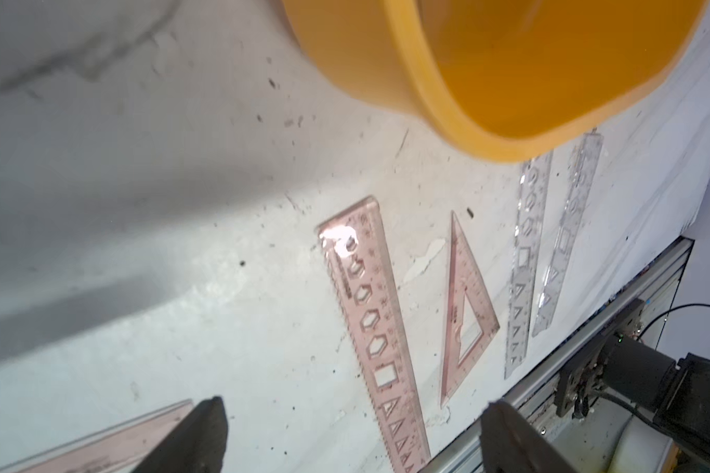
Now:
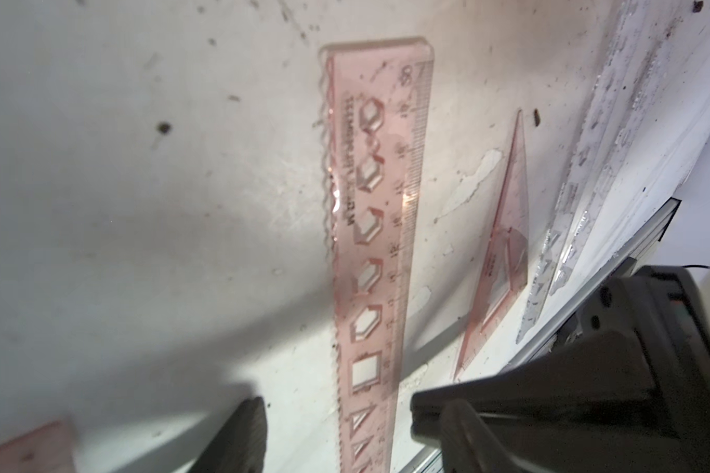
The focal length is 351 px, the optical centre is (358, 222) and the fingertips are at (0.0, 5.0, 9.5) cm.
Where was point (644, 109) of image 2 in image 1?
[590, 182]
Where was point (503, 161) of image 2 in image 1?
[447, 244]
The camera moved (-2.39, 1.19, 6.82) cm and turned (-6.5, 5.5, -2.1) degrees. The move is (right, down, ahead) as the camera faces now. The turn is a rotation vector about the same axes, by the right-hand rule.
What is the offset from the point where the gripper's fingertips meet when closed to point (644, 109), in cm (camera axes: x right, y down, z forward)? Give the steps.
Same point in image 1: (590, 182)
Lens distortion: small
Without the rotation = (590, 182) rotated by (6.5, -5.5, 2.1) degrees = (550, 152)
Disparity in x = 550 - 644 = -94 px
Pixels from centre = 550 - 358 = 192 px
Depth = (focal length · move right - pixels from centre · move ahead) / disparity = (351 · (-2.39) - 192 · 6.82) / (-94) = (-838.89 - 1309.44) / (-94) = -2148.33 / (-94) = 22.9 cm
Right of the camera ≈ 18.8 cm
Down from the camera ≈ -6.9 cm
Offset = (right, down, depth) - fingertips = (18.8, -6.9, 22.9) - (0.0, 5.0, 9.5) = (18.8, -11.9, 13.4) cm
Between the fingers? no
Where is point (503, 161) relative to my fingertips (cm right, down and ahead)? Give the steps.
Same point in image 1: (447, 244)
Lens distortion: small
Without the rotation = (447, 244) rotated by (6.5, -5.5, 2.1) degrees = (412, 207)
Disparity in x = 412 - 503 = -91 px
Pixels from centre = 412 - 358 = 54 px
Depth = (focal length · move right - pixels from centre · move ahead) / disparity = (351 · (-2.39) - 54 · 6.82) / (-91) = (-838.89 - 368.28) / (-91) = -1207.17 / (-91) = 13.3 cm
Right of the camera = (x - centre x) · depth / focal length = (503 - 358) · 13.3 / 351 = 5.5 cm
Down from the camera = (y - centre y) · depth / focal length = (161 - 222) · 13.3 / 351 = -2.3 cm
Offset = (right, down, depth) - fingertips = (5.5, -2.3, 13.3) - (0.0, 5.0, 9.5) = (5.5, -7.3, 3.8) cm
Between the fingers? no
